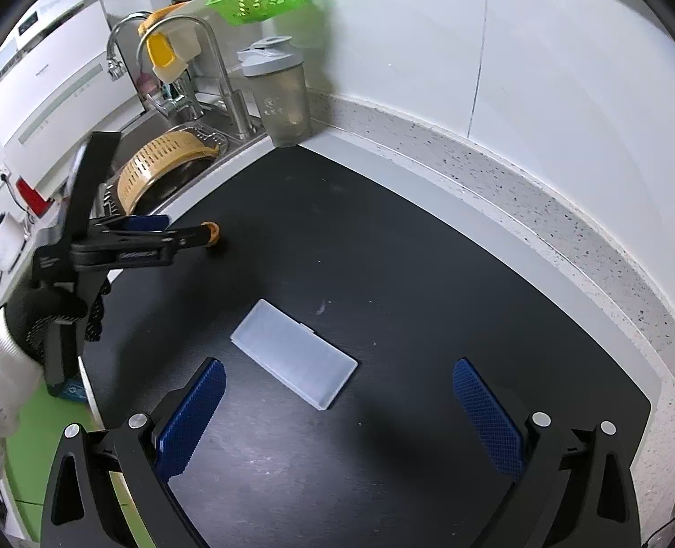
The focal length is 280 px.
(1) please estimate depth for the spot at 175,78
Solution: 34 cm
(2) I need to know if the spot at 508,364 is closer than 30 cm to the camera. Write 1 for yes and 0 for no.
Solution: 1
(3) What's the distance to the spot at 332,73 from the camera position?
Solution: 34 cm
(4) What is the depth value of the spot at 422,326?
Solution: 23 cm
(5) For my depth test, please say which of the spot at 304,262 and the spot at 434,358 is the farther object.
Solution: The spot at 304,262
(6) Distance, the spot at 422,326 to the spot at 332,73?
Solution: 38 cm
